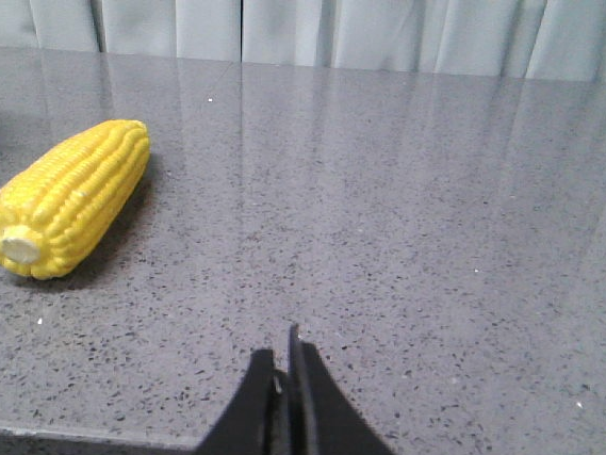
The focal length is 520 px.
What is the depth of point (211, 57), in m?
0.74
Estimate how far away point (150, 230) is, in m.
0.31
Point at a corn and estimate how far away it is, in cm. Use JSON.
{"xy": [50, 215], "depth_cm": 24.2}
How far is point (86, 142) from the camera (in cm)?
30.3
